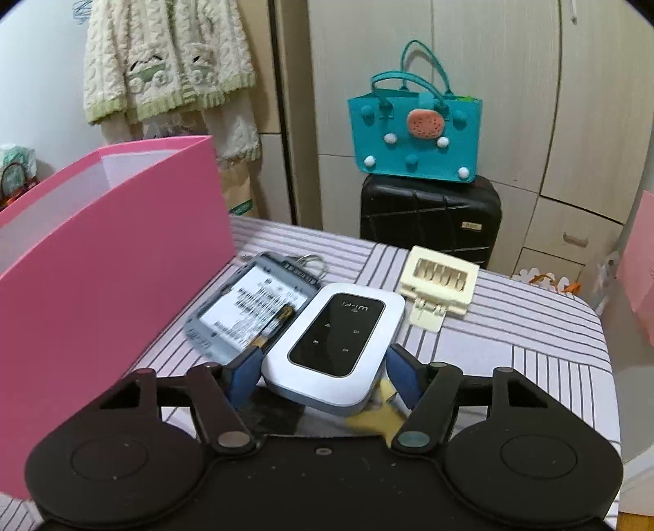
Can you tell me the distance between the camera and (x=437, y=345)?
187 millimetres

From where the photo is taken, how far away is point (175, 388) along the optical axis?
81mm

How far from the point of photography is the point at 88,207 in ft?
0.414

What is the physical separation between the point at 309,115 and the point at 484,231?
2.033 feet

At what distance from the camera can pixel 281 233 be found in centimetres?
29.4

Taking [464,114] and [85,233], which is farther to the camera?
[464,114]

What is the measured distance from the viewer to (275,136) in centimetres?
107.6

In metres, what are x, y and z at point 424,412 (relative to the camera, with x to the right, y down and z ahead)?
(0.025, 0.032, 0.067)

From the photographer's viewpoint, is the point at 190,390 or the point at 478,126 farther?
the point at 478,126

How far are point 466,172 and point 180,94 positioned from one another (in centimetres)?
82.5

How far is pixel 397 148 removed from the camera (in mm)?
653

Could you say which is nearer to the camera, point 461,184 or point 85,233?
point 85,233

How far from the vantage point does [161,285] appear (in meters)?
0.195

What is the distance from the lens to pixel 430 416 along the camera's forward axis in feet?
0.214

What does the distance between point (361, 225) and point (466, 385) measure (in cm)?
70.8

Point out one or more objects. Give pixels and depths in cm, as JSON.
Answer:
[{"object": "white WiFi router", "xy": [335, 343], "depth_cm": 17.1}, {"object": "black suitcase", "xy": [429, 213], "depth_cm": 66.7}, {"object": "teal bag", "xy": [413, 135], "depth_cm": 59.7}, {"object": "cream clip", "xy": [440, 281], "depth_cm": 19.8}]

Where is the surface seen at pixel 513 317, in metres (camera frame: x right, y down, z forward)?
(0.146, 0.026, 0.199)

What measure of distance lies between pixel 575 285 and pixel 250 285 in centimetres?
101.5
